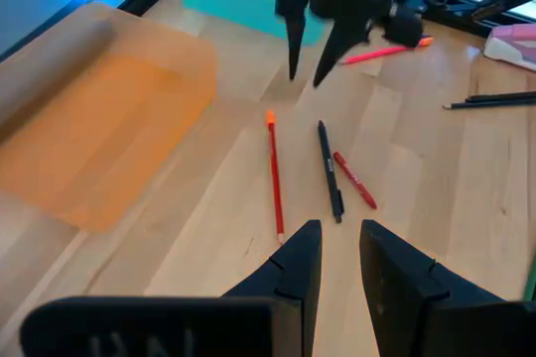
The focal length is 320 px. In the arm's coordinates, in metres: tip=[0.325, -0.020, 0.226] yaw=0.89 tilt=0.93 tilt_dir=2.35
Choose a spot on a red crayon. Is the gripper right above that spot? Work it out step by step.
Red crayon: pixel (339, 158)
Going straight down, the gripper lands at: (290, 333)
Error right in the image ≈ 0.054 m
Error up in the image ≈ 0.202 m
Image right, in the arm's axes = (cos(yaw), sin(yaw)) = (cos(0.89), sin(0.89)) = (0.629, 0.777)
Image up, in the arm's axes = (-sin(yaw), cos(yaw)) = (-0.777, 0.629)
Move = error right · image right + error up · image up = 0.054 · (0.629, 0.777) + 0.202 · (-0.777, 0.629) = (-0.123, 0.169) m
New position = tip + move = (0.325, -0.020) + (-0.123, 0.169) = (0.202, 0.149) m
Distance to move = √((-0.123)² + 0.169²) = 0.209 m
Lined up (within 0.02 m)? 0.209 ≥ 0.02, so no
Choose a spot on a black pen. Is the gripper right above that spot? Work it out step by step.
Black pen: pixel (335, 192)
Going straight down, the gripper lands at: (290, 333)
Error right in the image ≈ 0.046 m
Error up in the image ≈ 0.152 m
Image right, in the arm's axes = (cos(yaw), sin(yaw)) = (cos(0.89), sin(0.89)) = (0.629, 0.777)
Image up, in the arm's axes = (-sin(yaw), cos(yaw)) = (-0.777, 0.629)
Move = error right · image right + error up · image up = 0.046 · (0.629, 0.777) + 0.152 · (-0.777, 0.629) = (-0.089, 0.131) m
New position = tip + move = (0.325, -0.020) + (-0.089, 0.131) = (0.236, 0.111) m
Distance to move = √((-0.089)² + 0.131²) = 0.158 m
Lined up (within 0.02 m)? 0.158 ≥ 0.02, so no
